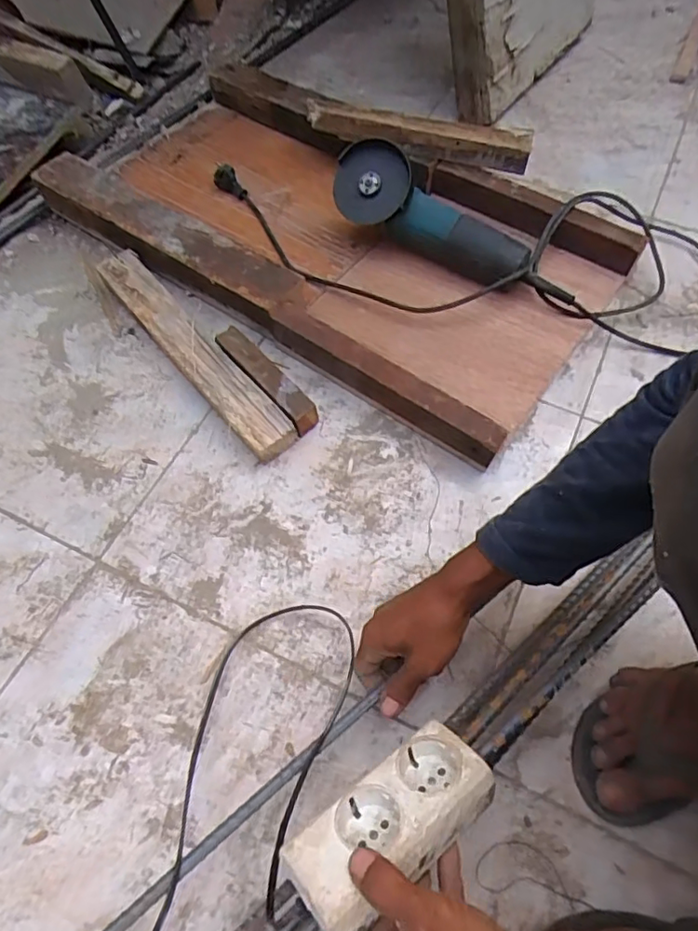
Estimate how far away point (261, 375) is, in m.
0.651
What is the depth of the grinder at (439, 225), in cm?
73.3
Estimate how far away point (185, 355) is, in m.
0.669
